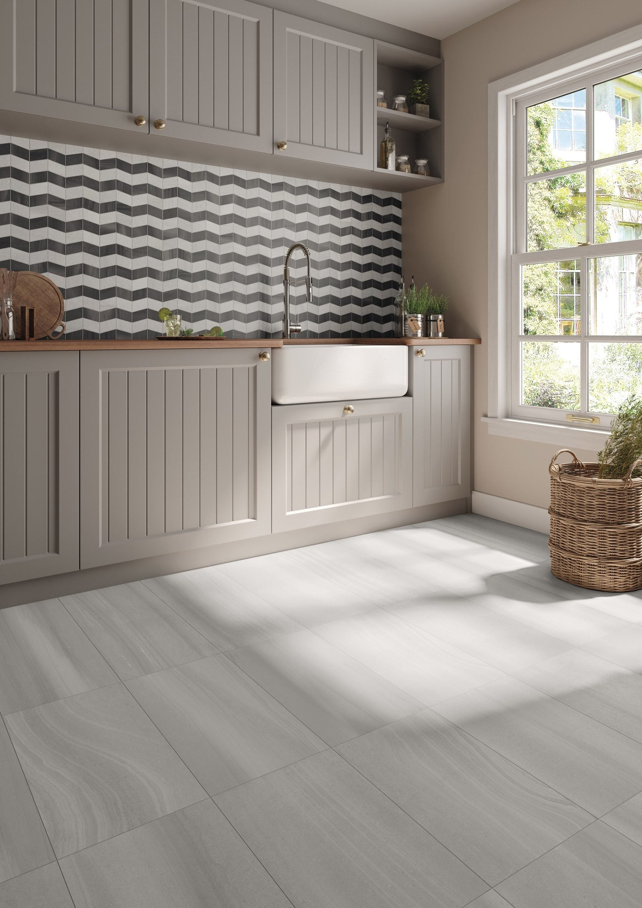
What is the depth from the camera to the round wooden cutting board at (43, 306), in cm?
285.9
